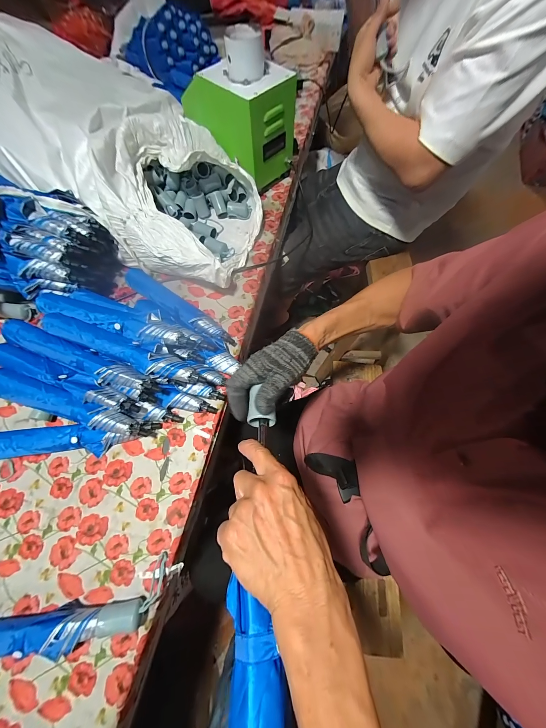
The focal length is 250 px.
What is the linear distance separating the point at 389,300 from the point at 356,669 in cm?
39.0

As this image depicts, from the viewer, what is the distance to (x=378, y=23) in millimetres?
495

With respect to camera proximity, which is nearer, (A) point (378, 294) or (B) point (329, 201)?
(A) point (378, 294)

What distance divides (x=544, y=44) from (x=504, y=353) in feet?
1.857

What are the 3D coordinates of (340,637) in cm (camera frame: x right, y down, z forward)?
(4.6, 18.7, 17.2)

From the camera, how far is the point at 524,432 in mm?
169

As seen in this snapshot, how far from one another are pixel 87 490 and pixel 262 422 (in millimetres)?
422

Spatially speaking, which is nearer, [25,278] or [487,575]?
[487,575]

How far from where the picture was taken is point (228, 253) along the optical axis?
69.4 centimetres

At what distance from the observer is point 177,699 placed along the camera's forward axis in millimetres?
887

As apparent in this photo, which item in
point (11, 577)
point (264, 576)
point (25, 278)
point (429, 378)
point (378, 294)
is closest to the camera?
point (264, 576)

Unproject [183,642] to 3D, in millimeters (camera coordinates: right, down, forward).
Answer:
(-375, 1172, 1057)

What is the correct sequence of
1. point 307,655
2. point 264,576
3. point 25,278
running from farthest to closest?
point 25,278 > point 264,576 > point 307,655

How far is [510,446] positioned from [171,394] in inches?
20.37

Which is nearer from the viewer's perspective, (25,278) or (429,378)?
(429,378)

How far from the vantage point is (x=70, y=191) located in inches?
24.04

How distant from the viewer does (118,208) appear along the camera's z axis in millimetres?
584

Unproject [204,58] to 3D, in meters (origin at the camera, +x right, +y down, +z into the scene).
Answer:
(-0.269, -1.204, 0.987)

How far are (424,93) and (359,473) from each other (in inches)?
28.83

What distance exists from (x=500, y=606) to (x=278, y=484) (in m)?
0.181

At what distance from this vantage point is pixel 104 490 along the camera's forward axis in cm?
48.9

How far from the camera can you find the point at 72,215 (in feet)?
1.854

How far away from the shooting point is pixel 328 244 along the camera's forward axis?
80.4 centimetres
